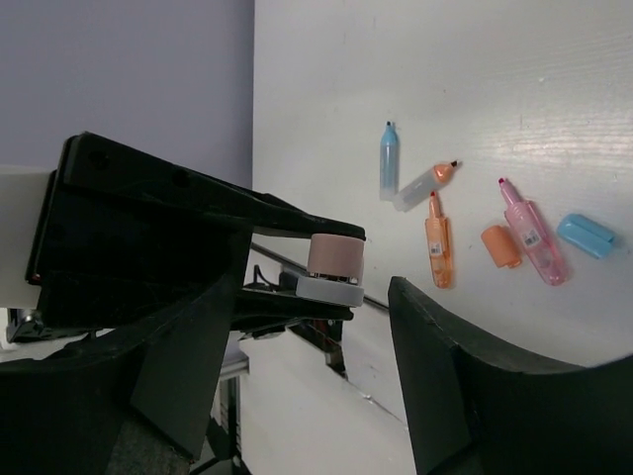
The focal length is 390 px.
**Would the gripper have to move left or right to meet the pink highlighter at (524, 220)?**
right

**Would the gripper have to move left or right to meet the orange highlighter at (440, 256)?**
right

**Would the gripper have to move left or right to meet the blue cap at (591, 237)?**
right

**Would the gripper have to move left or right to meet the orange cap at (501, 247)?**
right

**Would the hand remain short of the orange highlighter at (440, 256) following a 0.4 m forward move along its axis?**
no

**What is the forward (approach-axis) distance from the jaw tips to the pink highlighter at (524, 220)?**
roughly 16.7 cm

